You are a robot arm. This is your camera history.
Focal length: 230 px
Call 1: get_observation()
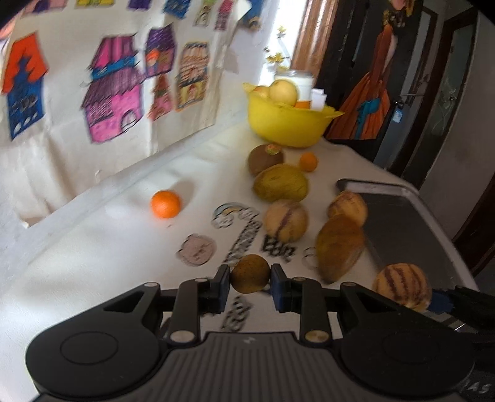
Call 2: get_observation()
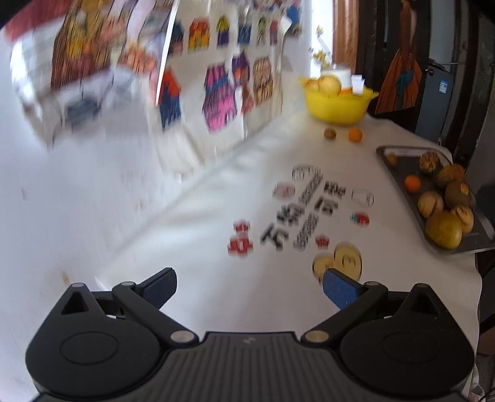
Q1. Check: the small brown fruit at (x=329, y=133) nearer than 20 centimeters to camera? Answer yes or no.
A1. No

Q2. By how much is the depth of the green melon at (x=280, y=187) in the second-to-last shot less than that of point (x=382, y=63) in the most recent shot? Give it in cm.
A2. 38.1 centimeters

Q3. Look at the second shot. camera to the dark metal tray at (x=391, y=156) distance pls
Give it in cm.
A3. Approx. 38.3 centimeters

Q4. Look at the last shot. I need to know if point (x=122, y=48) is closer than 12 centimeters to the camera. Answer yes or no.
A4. No

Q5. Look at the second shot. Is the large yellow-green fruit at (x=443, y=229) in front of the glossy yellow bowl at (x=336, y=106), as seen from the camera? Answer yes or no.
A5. Yes

